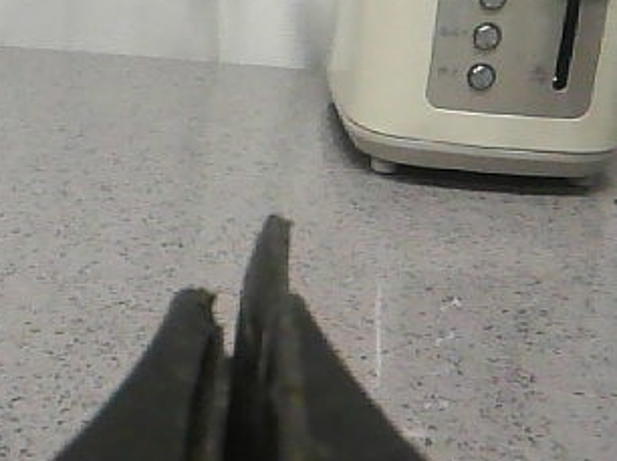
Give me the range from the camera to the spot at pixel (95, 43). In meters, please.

0.754

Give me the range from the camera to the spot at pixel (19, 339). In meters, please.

0.342

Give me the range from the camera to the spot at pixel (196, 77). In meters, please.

0.719

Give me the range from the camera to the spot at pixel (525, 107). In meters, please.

0.507

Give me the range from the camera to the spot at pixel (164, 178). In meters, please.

0.507

